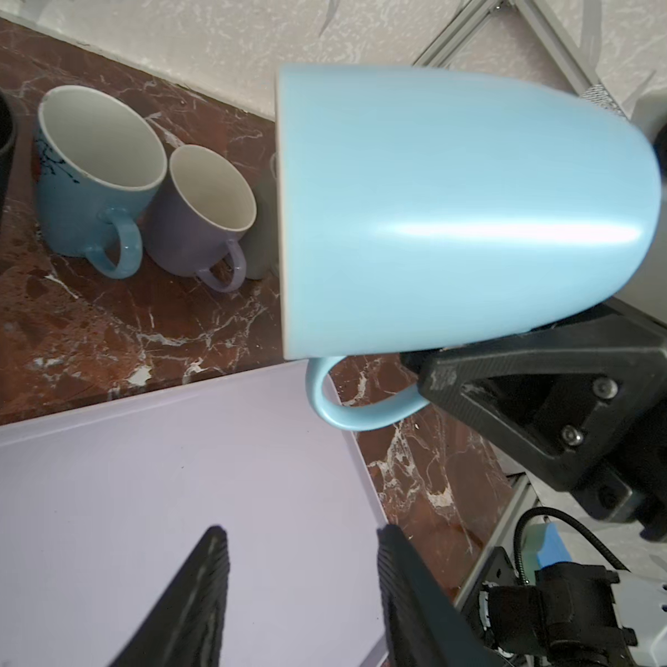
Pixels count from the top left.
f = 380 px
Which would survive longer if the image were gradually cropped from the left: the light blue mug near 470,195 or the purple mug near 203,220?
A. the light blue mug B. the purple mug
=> A
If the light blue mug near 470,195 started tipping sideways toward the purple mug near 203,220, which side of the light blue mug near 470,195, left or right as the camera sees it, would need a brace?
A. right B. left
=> B
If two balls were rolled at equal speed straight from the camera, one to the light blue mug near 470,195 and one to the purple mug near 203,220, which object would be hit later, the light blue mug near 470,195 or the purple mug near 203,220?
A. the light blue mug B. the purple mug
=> B
